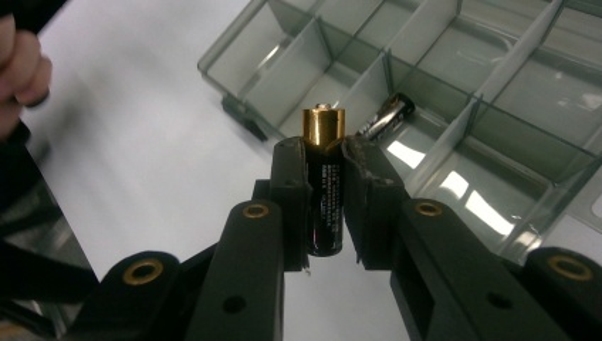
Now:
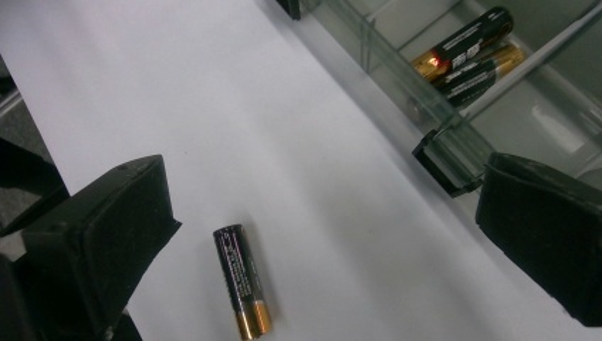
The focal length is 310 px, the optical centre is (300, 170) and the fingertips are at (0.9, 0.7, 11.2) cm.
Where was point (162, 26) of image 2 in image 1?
[170, 164]
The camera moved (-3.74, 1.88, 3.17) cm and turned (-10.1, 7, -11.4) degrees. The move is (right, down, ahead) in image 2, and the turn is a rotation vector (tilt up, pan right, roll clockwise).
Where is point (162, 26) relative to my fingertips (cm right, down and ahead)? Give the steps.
Match in image 1: (170, 164)
Lens distortion: small
Corrected for the turn = (170, 164) rotated by (10.1, -7, 11.4) degrees = (128, 74)
Parallax in y = 74 - 26 = 48 px
Pixels from centre = 74 - 170 = -96 px
Depth = (focal length · move down - pixels from centre · move ahead) / parallax = (310 · 1.88 - (-96) · 3.17) / 48 = (582.8 - (-304.32)) / 48 = 887.12 / 48 = 18.5 cm
Right of the camera = (x - centre x) · depth / focal length = (162 - 300) · 18.5 / 310 = -8.2 cm
Down from the camera = (y - centre y) · depth / focal length = (26 - 170) · 18.5 / 310 = -8.6 cm
Offset = (right, down, depth) - fingertips = (-8.2, -8.6, 18.5) - (0.9, 0.7, 11.2) = (-9.1, -9.3, 7.3) cm
Is that point where the fingertips would close? no
